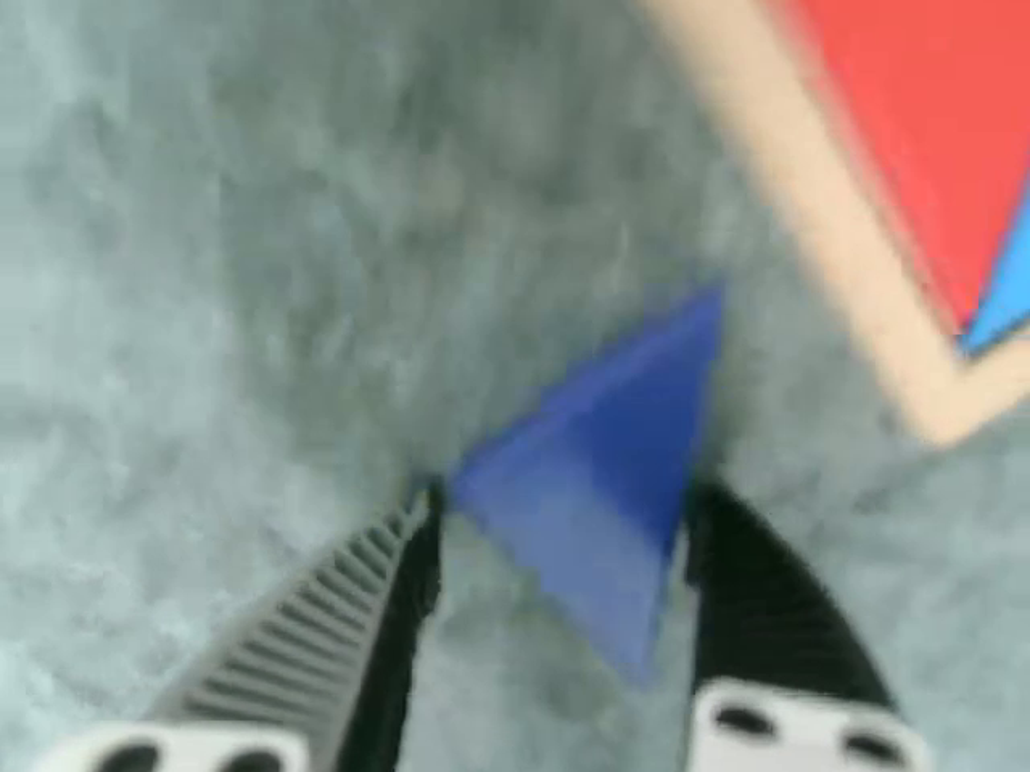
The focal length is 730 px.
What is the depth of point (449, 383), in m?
0.102
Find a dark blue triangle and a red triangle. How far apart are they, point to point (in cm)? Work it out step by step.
Dark blue triangle: at (576, 489), depth ~ 10.7 cm
Red triangle: at (927, 73), depth ~ 7.7 cm
Gap across the image ~ 5.9 cm
Depth gap = 10.7 - 7.7 = 3.0 cm
Straight-line distance = sqrt(gap across the image**2 + depth gap**2) = sqrt(5.9**2 + 3.0**2) = 6.6 cm
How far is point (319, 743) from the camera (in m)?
0.072
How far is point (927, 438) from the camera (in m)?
0.104
